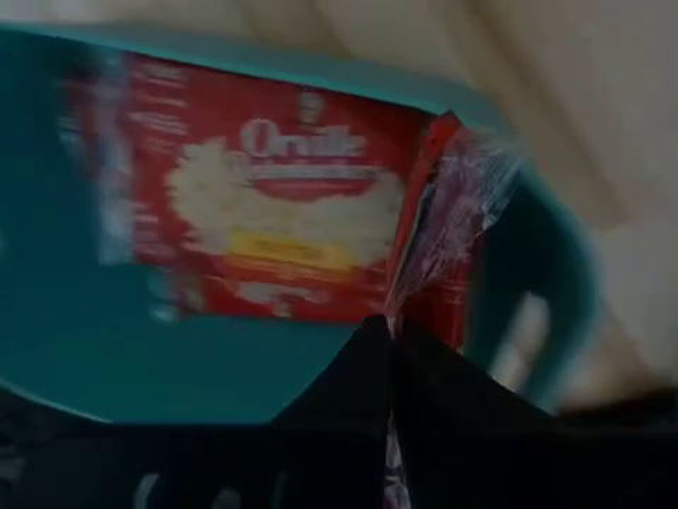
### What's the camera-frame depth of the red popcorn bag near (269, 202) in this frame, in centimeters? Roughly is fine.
22 cm.

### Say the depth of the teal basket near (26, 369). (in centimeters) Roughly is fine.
23 cm.

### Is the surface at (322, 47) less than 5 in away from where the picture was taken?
No.

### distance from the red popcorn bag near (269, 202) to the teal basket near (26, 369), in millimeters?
146 mm.

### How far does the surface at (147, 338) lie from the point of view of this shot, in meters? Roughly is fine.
0.26 m.

